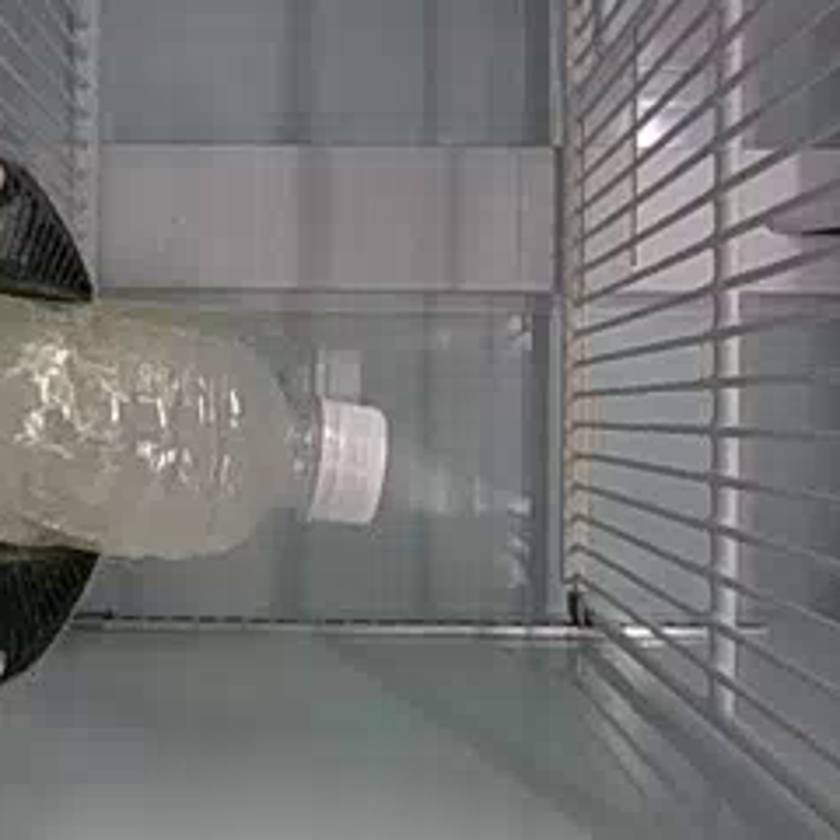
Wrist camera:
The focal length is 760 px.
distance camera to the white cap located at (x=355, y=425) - 19.0 cm
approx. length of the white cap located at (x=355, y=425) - 2.9 cm
